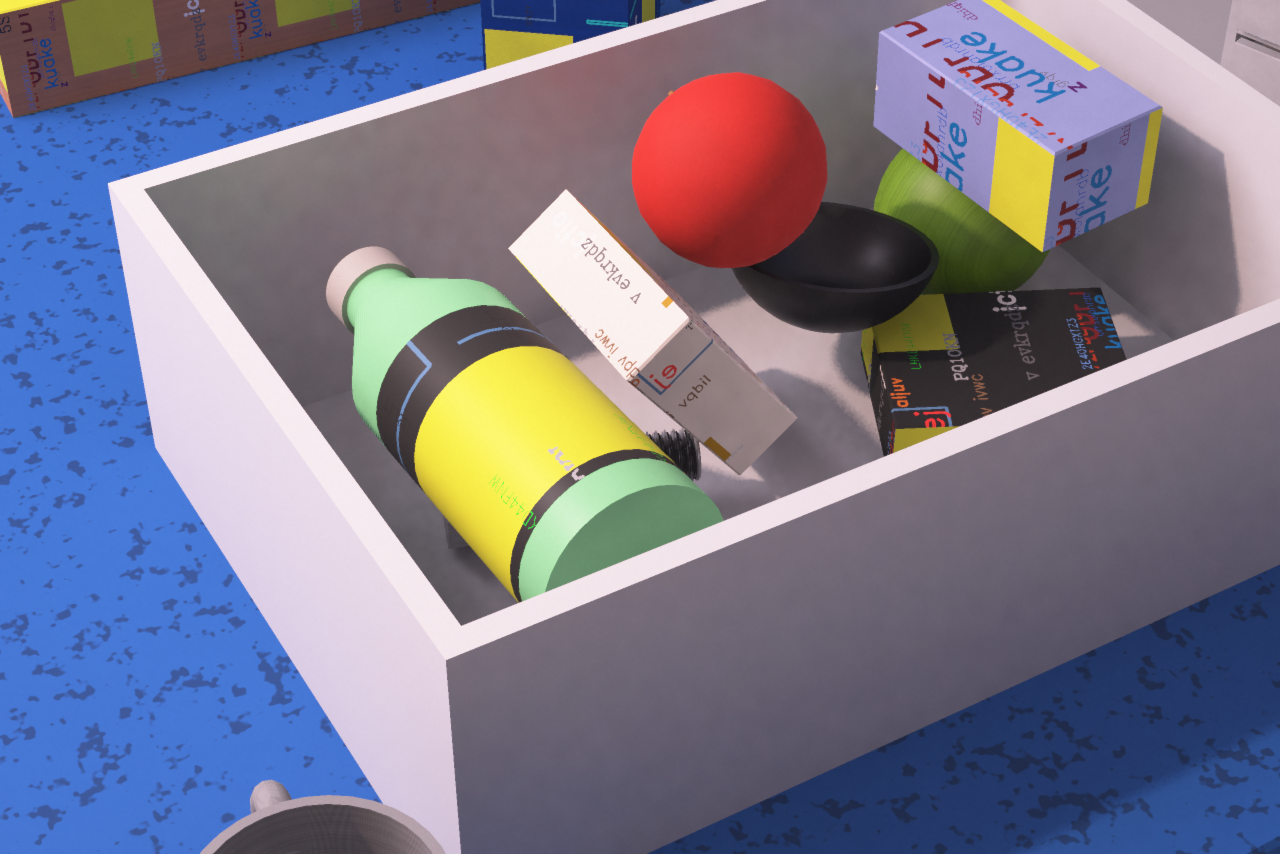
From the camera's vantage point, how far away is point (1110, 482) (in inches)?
29.26

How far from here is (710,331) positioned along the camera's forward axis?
81.7 centimetres

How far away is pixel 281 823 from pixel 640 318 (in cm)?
23.4

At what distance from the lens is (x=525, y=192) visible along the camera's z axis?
886mm

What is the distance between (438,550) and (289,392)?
0.133 meters

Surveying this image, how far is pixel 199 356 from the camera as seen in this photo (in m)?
0.764

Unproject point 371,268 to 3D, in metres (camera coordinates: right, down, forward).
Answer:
(-0.093, -0.055, 0.806)

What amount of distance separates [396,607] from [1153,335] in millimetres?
392

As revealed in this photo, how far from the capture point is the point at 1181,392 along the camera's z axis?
0.734 meters

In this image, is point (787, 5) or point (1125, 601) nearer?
point (1125, 601)

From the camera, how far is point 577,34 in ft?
3.322

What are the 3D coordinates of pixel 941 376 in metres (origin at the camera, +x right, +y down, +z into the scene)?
(0.111, -0.019, 0.858)

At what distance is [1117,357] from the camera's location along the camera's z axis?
86.7 centimetres

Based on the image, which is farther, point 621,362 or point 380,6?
point 380,6

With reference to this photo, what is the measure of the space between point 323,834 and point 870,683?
0.663 ft

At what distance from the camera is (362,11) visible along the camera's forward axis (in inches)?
43.21

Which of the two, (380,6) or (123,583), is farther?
(380,6)
